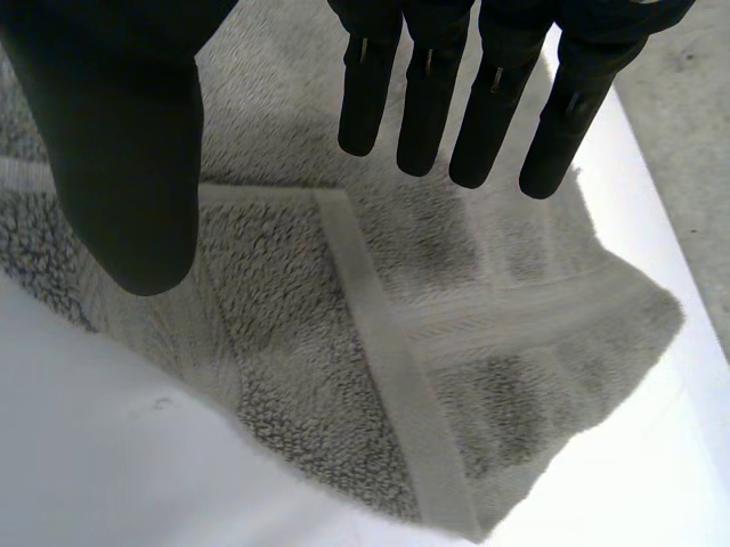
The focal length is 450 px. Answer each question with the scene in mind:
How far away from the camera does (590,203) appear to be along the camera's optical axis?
0.385 metres

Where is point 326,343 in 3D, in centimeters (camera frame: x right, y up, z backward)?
(-1.3, -2.9, -17.7)

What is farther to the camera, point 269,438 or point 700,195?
point 700,195

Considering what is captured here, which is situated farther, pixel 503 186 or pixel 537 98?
pixel 537 98

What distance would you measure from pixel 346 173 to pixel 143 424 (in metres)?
0.134

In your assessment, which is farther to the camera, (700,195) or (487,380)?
(700,195)

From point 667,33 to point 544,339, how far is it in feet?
1.501

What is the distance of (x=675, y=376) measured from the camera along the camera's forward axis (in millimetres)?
394

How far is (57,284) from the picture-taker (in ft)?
0.416

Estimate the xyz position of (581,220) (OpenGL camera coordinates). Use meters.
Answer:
(0.178, 0.040, -0.361)

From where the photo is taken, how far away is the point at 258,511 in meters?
0.143

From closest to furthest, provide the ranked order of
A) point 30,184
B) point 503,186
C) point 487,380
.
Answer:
point 30,184 → point 487,380 → point 503,186

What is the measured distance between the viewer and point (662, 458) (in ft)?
1.074

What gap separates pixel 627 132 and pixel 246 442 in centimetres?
56.9

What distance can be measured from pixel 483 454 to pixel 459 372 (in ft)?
0.134

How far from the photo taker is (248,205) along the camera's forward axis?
174 millimetres

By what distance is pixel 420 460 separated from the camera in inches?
7.38

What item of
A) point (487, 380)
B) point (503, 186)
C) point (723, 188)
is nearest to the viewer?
point (487, 380)

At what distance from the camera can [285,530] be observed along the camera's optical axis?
0.480ft

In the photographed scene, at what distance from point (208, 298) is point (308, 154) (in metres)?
0.082

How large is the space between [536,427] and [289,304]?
16.1 cm

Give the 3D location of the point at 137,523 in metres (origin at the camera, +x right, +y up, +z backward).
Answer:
(-0.062, -0.070, -0.122)

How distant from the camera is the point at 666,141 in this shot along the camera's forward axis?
0.526 metres
